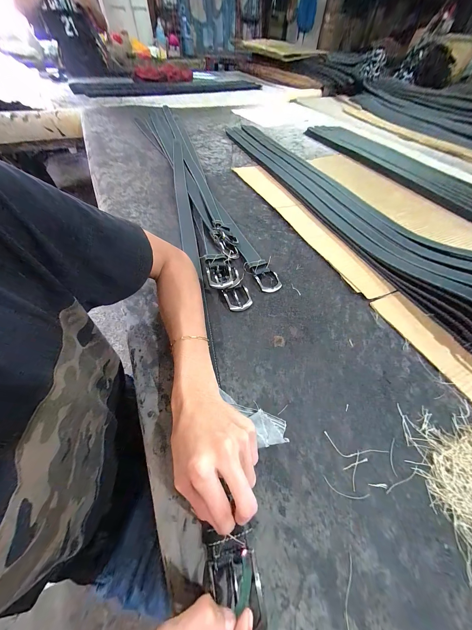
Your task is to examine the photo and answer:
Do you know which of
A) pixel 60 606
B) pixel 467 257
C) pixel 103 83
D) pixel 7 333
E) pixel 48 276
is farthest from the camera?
pixel 103 83

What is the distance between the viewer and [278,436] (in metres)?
0.248

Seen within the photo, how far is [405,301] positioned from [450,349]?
10.2cm

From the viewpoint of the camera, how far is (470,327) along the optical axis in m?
0.326

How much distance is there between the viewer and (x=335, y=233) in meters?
0.509

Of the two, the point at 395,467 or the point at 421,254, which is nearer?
the point at 395,467

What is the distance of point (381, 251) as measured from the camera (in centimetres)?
44.6

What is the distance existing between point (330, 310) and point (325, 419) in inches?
7.33

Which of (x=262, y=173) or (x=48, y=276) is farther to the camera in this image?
(x=262, y=173)

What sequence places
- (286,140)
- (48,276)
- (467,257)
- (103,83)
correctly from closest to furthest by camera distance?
(48,276) → (467,257) → (286,140) → (103,83)

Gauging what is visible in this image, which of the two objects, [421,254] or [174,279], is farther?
[421,254]

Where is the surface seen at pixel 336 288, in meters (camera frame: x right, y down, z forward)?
(0.197, -0.052, 0.416)

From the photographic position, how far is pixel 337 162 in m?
0.802

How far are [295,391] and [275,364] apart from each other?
1.77 inches

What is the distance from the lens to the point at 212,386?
0.254 metres

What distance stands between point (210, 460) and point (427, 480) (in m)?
0.252

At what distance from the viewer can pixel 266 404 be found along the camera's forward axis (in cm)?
28.3

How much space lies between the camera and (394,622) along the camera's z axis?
0.597 ft

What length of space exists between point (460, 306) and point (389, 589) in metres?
0.368

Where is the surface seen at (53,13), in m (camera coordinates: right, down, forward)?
(-1.165, -1.927, 1.358)

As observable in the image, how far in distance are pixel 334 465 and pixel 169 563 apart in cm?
19.4

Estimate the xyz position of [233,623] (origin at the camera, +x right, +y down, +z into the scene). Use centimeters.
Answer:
(-0.2, 22.4, 15.5)

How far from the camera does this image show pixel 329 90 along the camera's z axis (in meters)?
1.691
